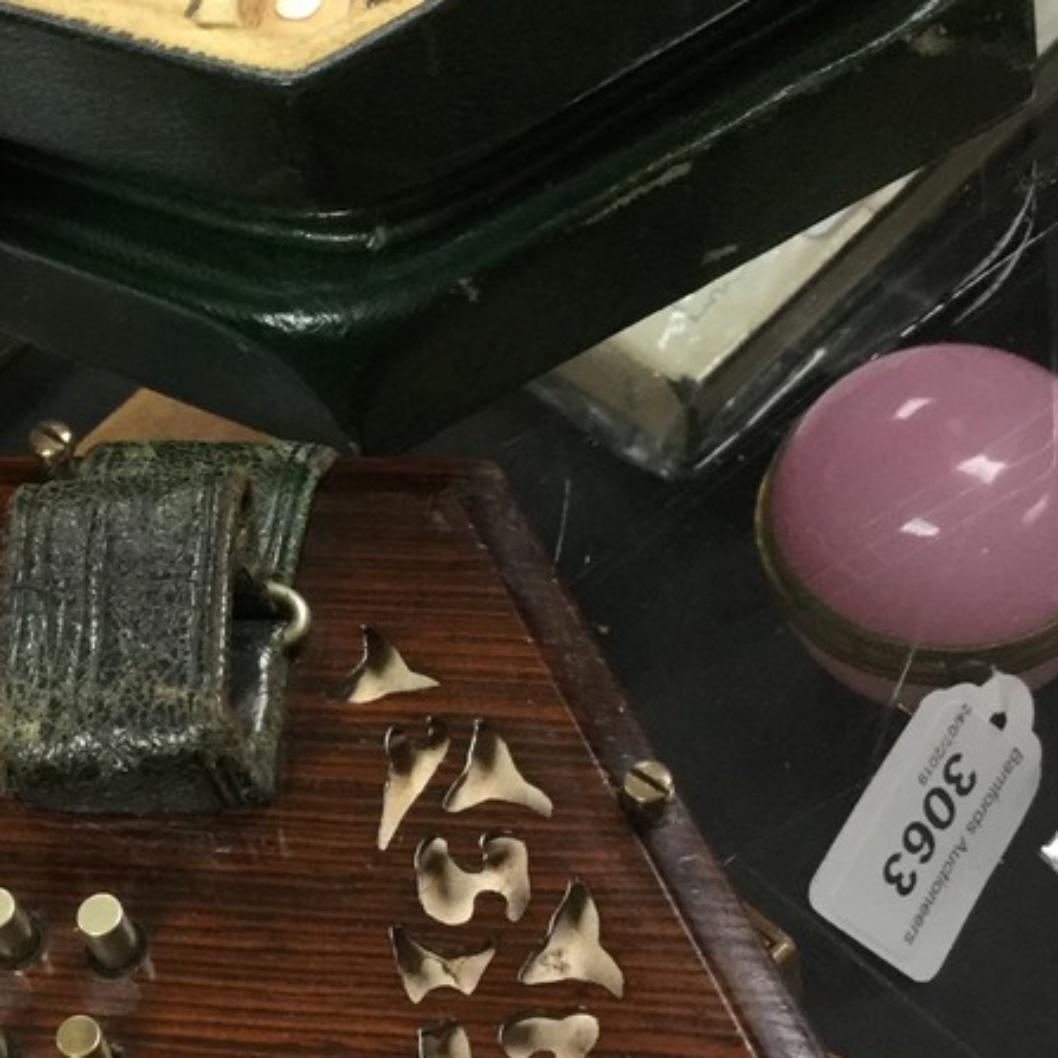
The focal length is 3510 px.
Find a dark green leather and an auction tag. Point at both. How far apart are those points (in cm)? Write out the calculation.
Dark green leather: at (147, 626), depth ≈ 38.4 cm
Auction tag: at (933, 824), depth ≈ 43.8 cm
Gap across the image ≈ 10.2 cm
Depth gap = 43.8 - 38.4 = 5.4 cm
Total distance = √(gap across the image² + depth gap²) = √(10.2² + 5.4²) = 11.5 cm
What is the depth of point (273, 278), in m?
0.429
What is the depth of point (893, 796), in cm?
44.1
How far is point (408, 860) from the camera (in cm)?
38.2
